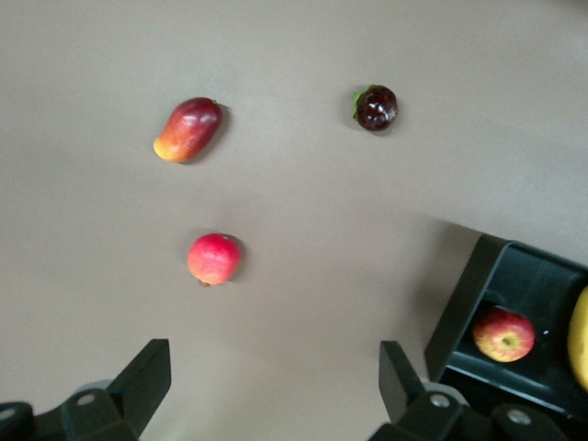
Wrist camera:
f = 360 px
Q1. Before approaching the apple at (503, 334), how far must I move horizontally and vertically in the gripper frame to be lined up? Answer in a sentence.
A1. Move the gripper 293 millimeters to the right and 117 millimeters down.

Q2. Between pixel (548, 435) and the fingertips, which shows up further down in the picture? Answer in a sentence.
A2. In the picture, pixel (548, 435) appears further down.

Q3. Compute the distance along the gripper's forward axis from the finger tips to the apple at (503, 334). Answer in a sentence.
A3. Measured along the approach axis, the fingertips are short of the apple at (503, 334) by 313 millimeters.

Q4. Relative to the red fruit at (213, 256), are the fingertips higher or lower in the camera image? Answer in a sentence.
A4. In the camera image, the fingertips appear lower than the red fruit at (213, 256).

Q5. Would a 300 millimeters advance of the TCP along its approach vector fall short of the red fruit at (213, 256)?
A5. Yep

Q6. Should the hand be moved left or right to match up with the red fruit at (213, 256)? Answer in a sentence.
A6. The side of the gripper that the red fruit at (213, 256) is on is the left.

